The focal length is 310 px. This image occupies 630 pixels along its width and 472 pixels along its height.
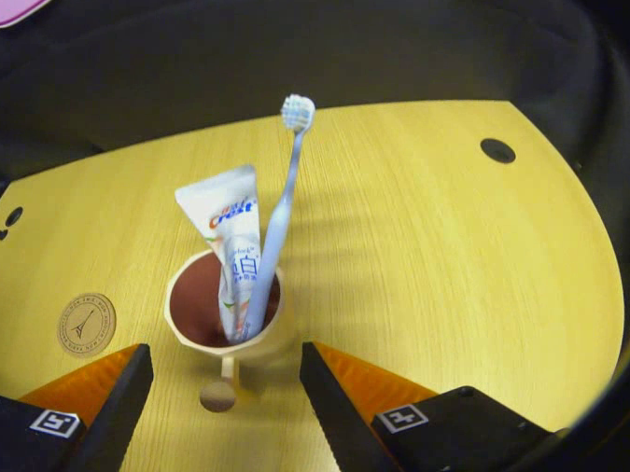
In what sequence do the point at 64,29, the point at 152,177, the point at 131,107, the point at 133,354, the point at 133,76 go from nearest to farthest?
the point at 133,354 → the point at 64,29 → the point at 133,76 → the point at 131,107 → the point at 152,177

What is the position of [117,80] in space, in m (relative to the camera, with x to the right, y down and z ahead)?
(-0.232, -0.227, 0.266)

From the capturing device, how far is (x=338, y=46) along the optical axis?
0.30 meters

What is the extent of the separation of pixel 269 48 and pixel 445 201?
0.28m

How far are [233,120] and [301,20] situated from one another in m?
0.21

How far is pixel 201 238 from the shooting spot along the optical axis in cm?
31.0

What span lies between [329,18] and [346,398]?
1.226 feet

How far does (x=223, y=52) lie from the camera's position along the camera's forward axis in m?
0.28

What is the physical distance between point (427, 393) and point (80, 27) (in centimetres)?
43.7

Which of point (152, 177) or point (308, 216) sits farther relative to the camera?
point (152, 177)

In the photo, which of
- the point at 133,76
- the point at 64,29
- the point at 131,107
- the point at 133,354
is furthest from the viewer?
the point at 131,107

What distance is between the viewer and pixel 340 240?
29.5 centimetres

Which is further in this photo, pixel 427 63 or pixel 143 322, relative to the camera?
pixel 427 63

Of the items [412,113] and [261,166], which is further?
[412,113]

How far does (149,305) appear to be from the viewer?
263 mm

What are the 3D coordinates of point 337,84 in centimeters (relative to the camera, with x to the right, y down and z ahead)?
(4.5, -22.8, 36.1)

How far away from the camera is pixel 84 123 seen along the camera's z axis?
32.0 cm

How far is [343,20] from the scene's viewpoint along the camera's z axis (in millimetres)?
260

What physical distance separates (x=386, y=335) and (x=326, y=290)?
72 mm

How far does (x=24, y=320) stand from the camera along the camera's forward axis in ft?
0.79

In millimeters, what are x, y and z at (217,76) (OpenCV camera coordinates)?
(-107, -227, 311)

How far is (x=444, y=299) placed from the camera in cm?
24.9

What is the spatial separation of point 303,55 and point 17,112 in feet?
1.42
